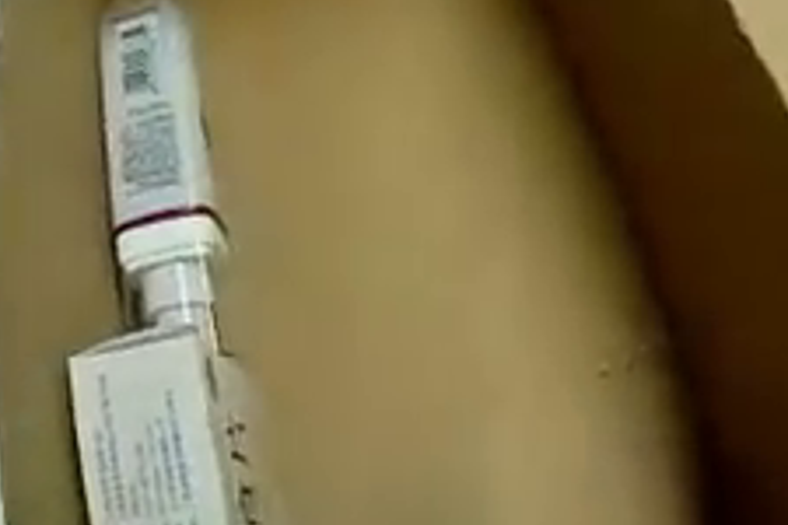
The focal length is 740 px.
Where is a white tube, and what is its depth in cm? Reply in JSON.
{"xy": [169, 232], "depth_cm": 18.4}
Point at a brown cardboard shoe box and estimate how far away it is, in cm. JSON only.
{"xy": [667, 267], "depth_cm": 19.0}
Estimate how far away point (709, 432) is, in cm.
18.0
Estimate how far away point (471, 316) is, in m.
0.202
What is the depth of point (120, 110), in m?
0.197
